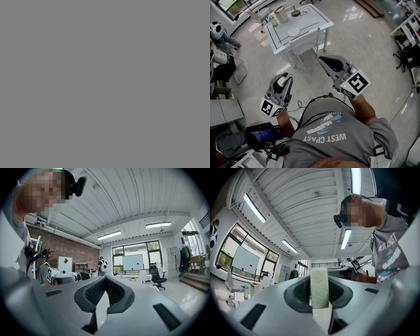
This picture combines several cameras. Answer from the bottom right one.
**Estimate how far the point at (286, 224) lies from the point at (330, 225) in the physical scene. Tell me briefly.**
Somewhere around 1.62 m.

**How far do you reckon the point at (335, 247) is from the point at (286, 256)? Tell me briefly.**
Close to 3.83 m.

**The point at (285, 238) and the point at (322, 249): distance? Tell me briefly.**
Looks like 2.21 m.

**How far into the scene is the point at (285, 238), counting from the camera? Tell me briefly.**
Approximately 2.24 m.

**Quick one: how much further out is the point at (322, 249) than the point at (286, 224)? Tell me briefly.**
Something like 1.54 m.

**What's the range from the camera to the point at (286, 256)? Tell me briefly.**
3.85 m or so.

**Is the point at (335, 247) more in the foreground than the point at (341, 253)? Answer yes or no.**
yes

